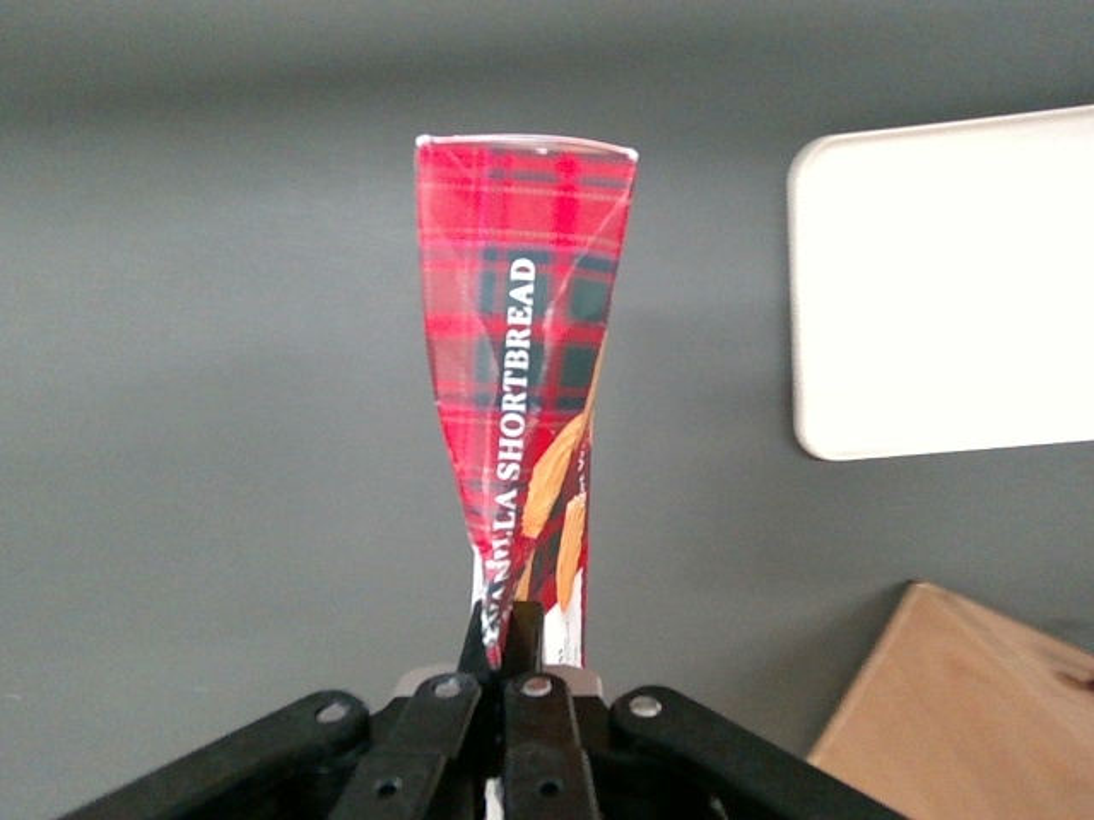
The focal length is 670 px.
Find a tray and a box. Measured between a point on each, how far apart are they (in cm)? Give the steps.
Tray: at (949, 282), depth: about 53.6 cm
Box: at (522, 368), depth: about 12.0 cm
Difference in the image plane: about 34.4 cm
Depth difference = 53.6 - 12.0 = 41.6 cm
Total distance = sqrt(difference in the image plane^2 + depth difference^2) = sqrt(34.4^2 + 41.6^2) = 54.0 cm
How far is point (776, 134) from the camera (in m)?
0.521
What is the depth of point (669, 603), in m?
0.618
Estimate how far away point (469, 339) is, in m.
0.120
